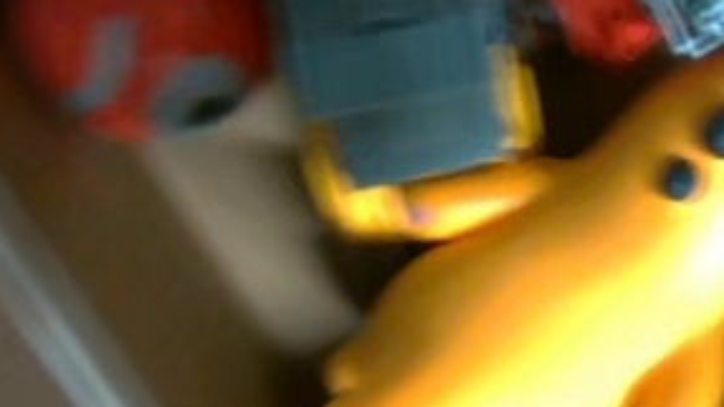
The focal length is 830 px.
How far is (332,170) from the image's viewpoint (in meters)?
0.188

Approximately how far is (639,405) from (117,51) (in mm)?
138

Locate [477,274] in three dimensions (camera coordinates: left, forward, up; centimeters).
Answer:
(-2.5, 17.9, -1.5)

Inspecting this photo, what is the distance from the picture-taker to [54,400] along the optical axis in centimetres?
26.8

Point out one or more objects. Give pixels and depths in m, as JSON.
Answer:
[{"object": "yellow toy", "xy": [593, 286], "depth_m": 0.168}, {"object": "red ball-like toy", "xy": [125, 26], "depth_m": 0.198}]

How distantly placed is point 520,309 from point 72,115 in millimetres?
119

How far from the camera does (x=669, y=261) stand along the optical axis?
0.166 m

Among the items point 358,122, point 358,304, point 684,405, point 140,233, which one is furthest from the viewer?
point 358,304

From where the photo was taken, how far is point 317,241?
0.843ft

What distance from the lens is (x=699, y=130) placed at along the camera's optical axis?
17.0 centimetres

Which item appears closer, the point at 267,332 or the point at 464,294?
the point at 464,294

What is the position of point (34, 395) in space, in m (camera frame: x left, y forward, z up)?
(0.096, 0.269, -0.058)

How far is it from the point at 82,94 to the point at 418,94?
0.077 metres

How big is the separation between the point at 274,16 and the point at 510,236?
0.069m

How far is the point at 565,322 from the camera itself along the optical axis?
168 millimetres

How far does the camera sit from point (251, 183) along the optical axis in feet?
0.848

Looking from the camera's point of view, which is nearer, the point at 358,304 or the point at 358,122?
the point at 358,122

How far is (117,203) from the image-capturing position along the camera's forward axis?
22.3cm
